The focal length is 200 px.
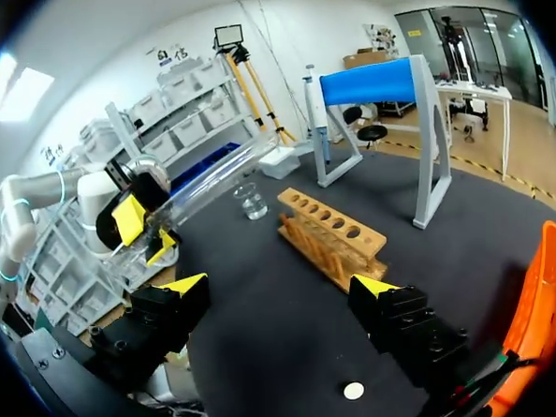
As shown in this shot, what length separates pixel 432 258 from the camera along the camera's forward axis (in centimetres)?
23.0

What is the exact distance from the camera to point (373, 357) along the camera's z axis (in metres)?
0.17

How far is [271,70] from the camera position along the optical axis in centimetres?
215.9

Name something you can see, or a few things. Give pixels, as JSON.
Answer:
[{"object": "small beaker", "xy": [250, 201]}]

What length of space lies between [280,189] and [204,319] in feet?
1.39

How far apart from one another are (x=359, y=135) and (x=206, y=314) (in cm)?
187.5

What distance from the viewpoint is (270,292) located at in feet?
1.08

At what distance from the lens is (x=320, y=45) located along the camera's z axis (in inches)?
89.49

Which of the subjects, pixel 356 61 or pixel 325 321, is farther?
pixel 356 61

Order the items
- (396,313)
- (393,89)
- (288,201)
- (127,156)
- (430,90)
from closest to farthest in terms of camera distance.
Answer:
1. (396,313)
2. (430,90)
3. (393,89)
4. (288,201)
5. (127,156)

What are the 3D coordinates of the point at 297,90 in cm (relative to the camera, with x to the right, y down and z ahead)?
(26.4, -164.5, 240.0)

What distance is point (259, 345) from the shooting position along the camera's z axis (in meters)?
0.25

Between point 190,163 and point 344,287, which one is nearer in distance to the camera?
point 344,287

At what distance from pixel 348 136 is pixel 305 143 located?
0.29 metres

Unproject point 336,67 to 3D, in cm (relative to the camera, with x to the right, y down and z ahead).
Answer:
(94.3, -228.1, 251.5)

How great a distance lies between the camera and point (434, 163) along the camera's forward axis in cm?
37.7

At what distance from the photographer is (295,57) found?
2.21 metres

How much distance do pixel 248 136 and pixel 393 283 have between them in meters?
2.42
